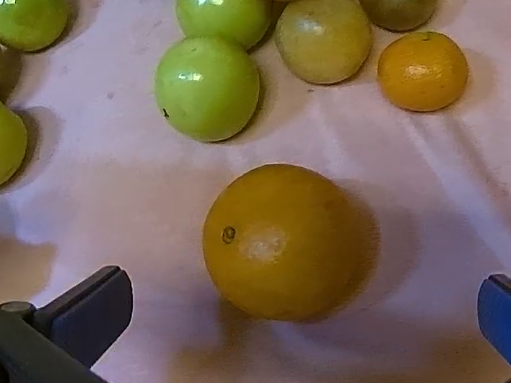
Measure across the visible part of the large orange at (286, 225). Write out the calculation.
Real size ≈ 5.3 cm
Opposite edges: (286, 164), (286, 321)
Size in pixels = 321 - 164 = 157 px
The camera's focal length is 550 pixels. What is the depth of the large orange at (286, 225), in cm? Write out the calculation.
Depth = focal length * real size / size in pixels = 550 * 5.3 / 157 = 18.6 cm
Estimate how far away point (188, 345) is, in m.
0.202
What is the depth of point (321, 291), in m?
0.173
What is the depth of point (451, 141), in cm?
23.4
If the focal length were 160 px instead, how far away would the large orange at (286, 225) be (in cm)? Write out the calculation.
Depth = focal length * real size / size in pixels = 160 * 5.3 / 157 = 5.4 cm
